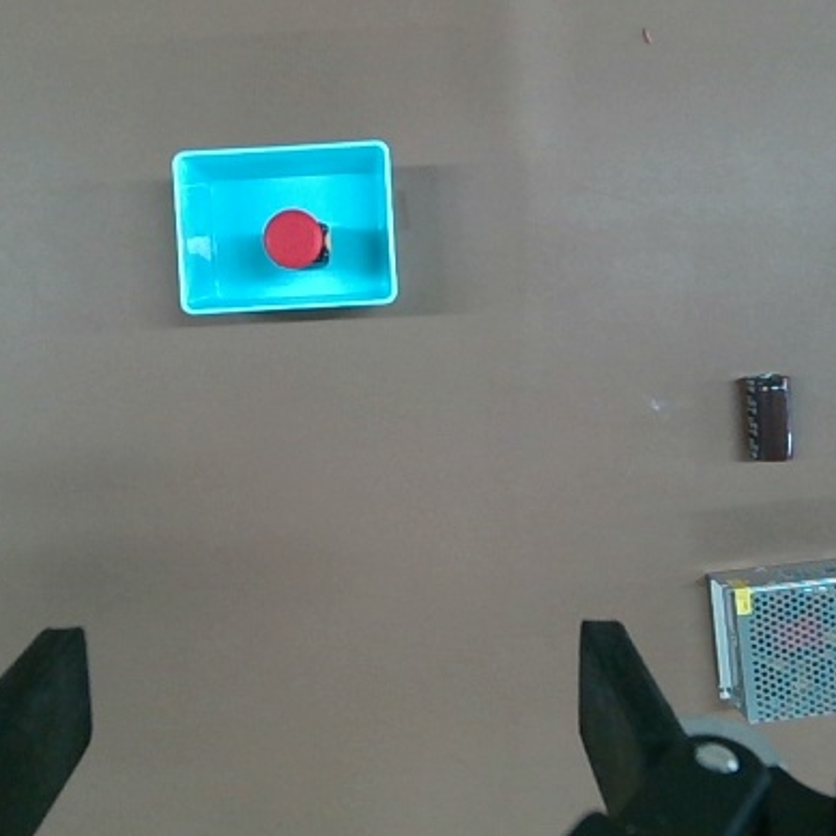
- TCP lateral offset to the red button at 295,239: 0.05 meters left
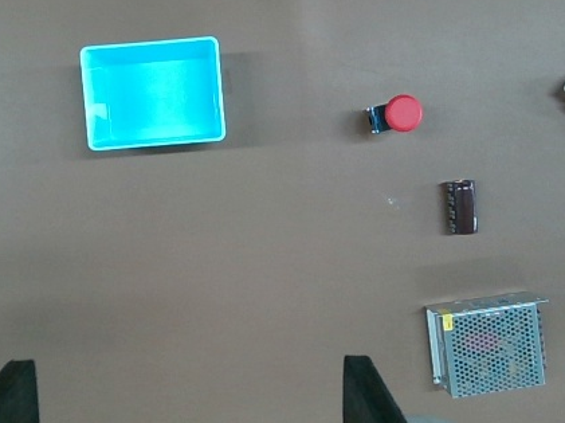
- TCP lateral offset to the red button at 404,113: 0.19 meters right
